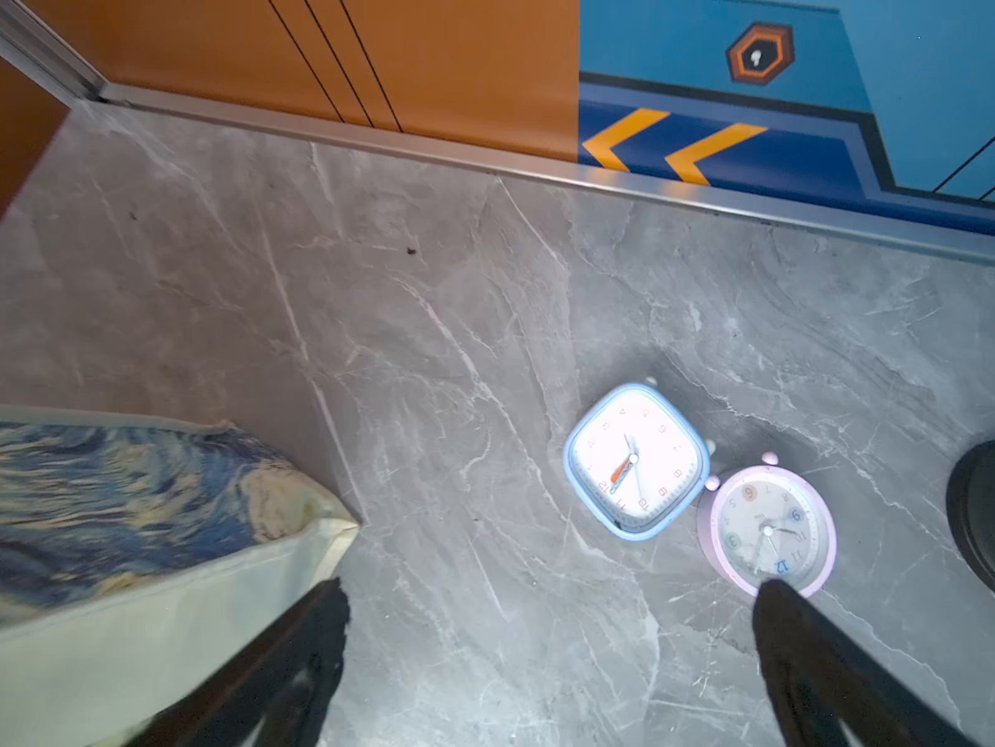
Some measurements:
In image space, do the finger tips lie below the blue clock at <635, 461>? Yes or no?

Yes.

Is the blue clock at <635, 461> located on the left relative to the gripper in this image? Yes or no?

No

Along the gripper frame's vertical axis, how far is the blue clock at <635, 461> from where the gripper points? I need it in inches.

Shift 4.1 inches down.

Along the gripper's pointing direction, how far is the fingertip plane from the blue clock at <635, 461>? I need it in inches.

The blue clock at <635, 461>: 7.1 inches.

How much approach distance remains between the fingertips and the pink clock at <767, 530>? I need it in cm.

15.2 centimeters ahead.

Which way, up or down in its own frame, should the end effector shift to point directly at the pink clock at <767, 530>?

Move the gripper down.

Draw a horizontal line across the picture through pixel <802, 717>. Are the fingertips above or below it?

In the picture, the fingertips are above pixel <802, 717>.

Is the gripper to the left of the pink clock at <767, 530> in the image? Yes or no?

Yes

